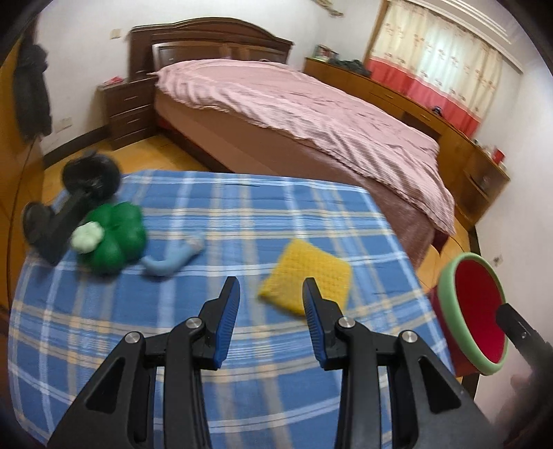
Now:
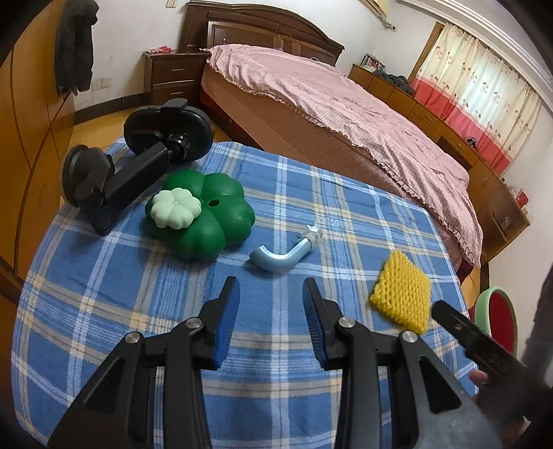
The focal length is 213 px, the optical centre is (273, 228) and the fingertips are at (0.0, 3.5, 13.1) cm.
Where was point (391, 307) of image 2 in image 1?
[284, 299]
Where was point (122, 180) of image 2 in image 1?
[57, 223]
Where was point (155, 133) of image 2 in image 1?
[78, 181]
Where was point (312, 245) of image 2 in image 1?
[194, 249]
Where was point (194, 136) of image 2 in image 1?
[104, 177]
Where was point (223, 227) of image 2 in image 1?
[121, 245]
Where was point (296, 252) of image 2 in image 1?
[175, 257]
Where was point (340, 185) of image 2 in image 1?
[246, 185]
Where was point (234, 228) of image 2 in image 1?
[129, 245]
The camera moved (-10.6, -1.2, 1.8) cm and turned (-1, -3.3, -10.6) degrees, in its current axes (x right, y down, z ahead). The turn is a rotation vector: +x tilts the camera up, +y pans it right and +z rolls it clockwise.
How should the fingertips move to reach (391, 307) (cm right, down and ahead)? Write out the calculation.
In image 1: (284, 299)
Lens distortion: too large to triangulate
Depth by eye ≈ 17.4 cm
Right of the camera ≈ 11.5 cm
Down from the camera ≈ 7.7 cm
From the fingertips = (right, down, depth) − fingertips = (11.5, 7.7, 17.4) − (0.0, 3.5, 13.1) = (11.5, 4.2, 4.3) cm
Between the fingers? no
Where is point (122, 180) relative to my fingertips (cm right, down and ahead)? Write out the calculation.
In image 1: (57, 223)
Lens distortion: too large to triangulate
Depth by eye ≈ 13.7 cm
Right of the camera ≈ -12.3 cm
Down from the camera ≈ -3.9 cm
From the fingertips = (right, down, depth) − fingertips = (-12.3, -3.9, 13.7) − (0.0, 3.5, 13.1) = (-12.3, -7.4, 0.6) cm
Between the fingers? no
